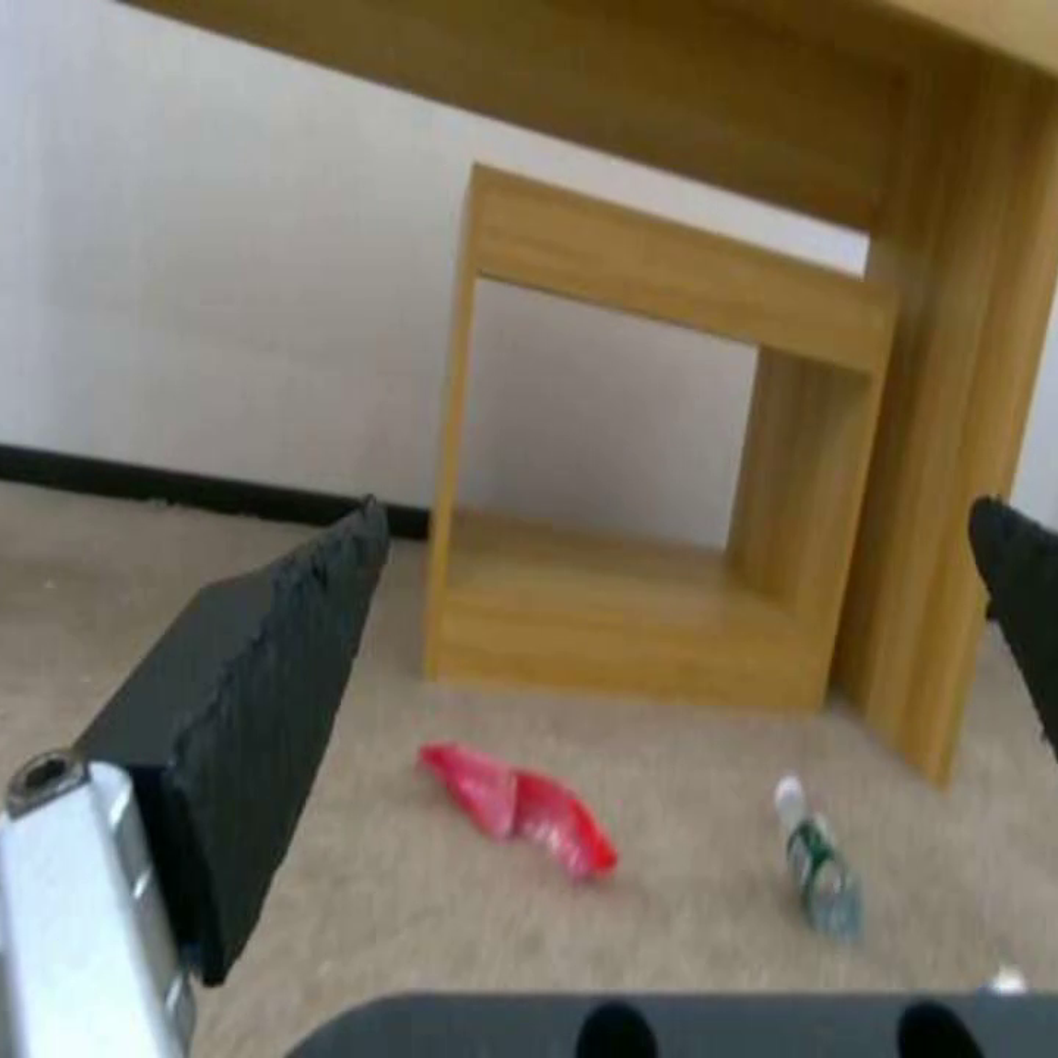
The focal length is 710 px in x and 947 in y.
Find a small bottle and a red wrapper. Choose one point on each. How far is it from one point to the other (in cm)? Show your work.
Small bottle: pixel (817, 867), depth: about 65.9 cm
Red wrapper: pixel (517, 805), depth: about 68.2 cm
Offset across the image: about 28.4 cm
Depth offset = 68.2 - 65.9 = 2.3 cm
Total distance = sqrt(offset across the image^2 + depth offset^2) = sqrt(28.4^2 + 2.3^2) = 28.5 cm
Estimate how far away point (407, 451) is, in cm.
133.2
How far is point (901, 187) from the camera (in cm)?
112.6
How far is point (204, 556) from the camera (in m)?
1.094
